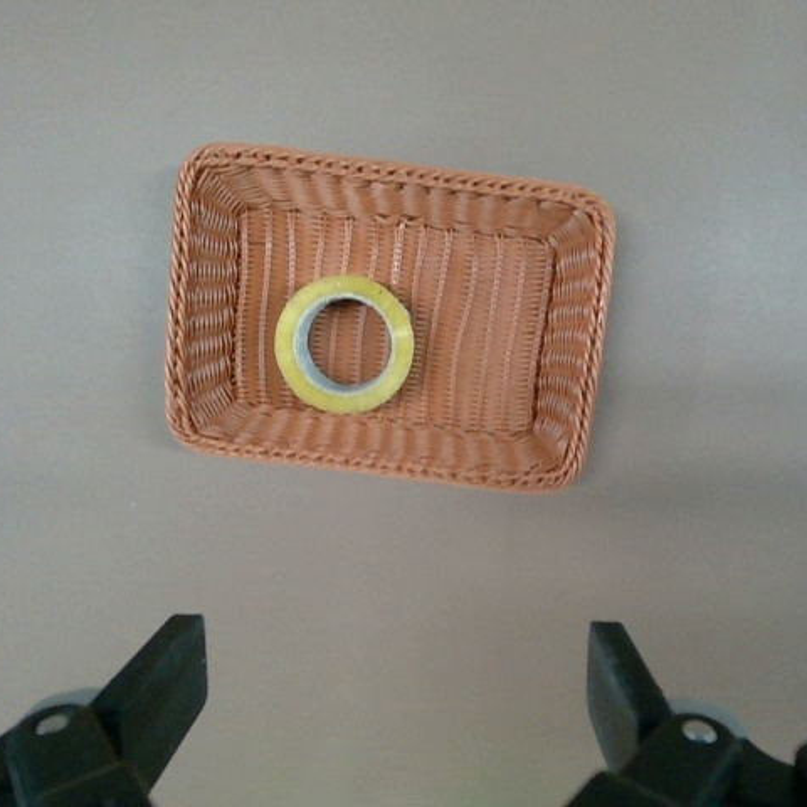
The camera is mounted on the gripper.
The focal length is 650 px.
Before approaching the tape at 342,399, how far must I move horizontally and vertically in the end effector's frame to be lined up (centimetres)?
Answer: left: 7.0 / up: 3.9
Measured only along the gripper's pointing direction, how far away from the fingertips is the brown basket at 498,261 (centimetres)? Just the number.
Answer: 41.6
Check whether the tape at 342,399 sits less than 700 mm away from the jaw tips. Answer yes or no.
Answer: Yes.
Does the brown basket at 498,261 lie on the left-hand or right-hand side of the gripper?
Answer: right
